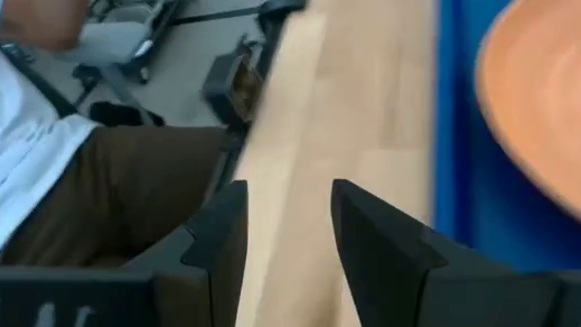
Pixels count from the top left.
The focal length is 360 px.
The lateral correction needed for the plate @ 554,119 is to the right.
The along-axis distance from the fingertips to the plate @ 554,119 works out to 0.10 m.
